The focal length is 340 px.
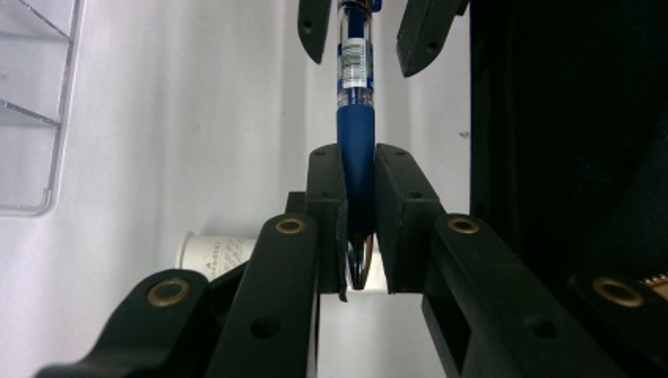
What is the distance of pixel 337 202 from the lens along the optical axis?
0.07 meters

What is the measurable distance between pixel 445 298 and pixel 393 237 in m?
0.02

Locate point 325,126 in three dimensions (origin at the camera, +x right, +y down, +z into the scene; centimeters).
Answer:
(-0.4, -3.1, 17.4)

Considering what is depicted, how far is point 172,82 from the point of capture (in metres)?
0.17

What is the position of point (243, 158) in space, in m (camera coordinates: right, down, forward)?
(-0.044, -0.015, 0.169)

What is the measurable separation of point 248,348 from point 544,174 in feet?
0.66

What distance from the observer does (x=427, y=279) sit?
0.237ft

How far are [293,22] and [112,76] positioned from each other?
93 millimetres

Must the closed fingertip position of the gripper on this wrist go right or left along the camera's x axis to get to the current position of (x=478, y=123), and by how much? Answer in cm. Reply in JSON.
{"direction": "right", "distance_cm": 7.5}

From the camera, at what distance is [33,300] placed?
0.15m

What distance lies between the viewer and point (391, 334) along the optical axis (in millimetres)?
169

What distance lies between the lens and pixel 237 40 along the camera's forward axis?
0.567ft

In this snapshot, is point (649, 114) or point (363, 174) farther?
point (649, 114)

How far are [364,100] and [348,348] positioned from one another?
0.408ft

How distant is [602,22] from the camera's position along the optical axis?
178mm

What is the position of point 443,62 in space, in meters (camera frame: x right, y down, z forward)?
(0.060, -0.068, 0.183)

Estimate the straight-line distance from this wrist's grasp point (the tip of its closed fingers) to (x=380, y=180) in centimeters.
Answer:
2.5

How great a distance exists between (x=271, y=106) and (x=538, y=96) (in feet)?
0.50

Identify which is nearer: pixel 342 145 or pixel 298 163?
pixel 342 145

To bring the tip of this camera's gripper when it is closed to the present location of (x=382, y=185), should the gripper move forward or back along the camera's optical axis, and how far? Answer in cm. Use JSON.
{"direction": "back", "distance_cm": 2.7}

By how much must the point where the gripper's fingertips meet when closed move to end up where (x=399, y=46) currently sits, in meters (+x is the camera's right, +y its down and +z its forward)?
(0.013, -0.057, 0.007)

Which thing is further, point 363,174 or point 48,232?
point 48,232

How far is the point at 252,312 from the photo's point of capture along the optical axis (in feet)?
0.15

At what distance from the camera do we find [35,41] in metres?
0.16

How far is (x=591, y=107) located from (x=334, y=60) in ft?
0.45
